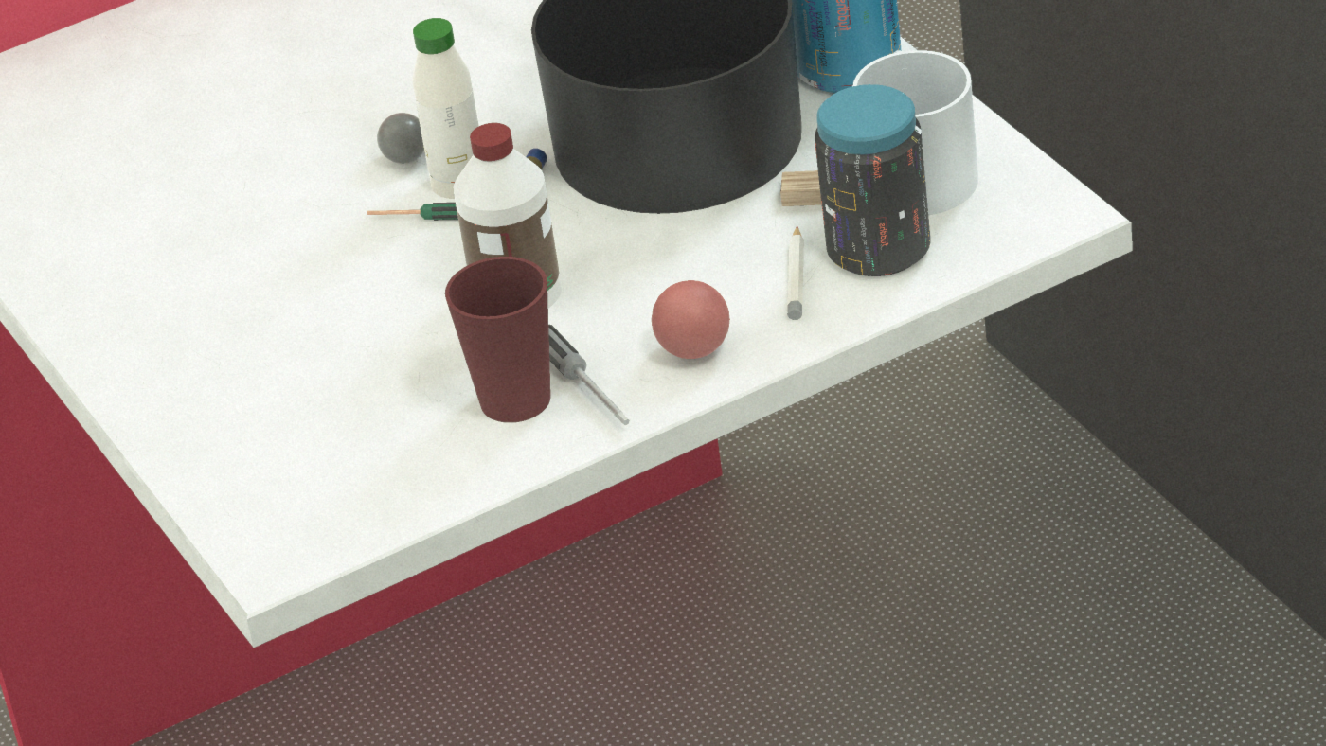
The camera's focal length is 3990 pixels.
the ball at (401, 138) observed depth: 3.10 metres
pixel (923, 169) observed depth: 2.91 metres
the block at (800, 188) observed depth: 3.01 metres
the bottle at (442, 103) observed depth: 3.02 metres
